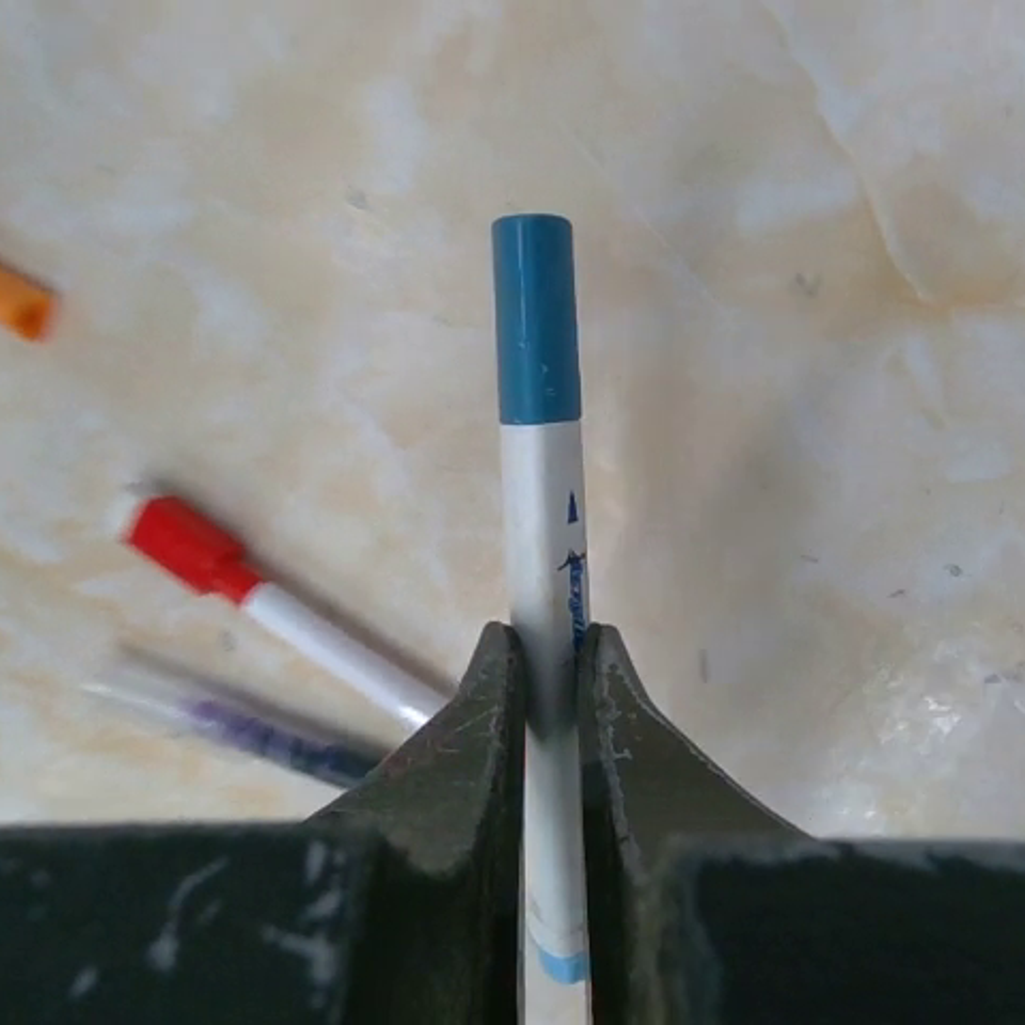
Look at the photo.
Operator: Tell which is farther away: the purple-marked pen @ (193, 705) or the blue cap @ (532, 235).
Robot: The purple-marked pen.
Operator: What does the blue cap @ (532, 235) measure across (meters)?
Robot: Approximately 0.012 m.
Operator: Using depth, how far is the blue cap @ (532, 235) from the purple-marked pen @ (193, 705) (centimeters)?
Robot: Best guess: 15.8 cm.
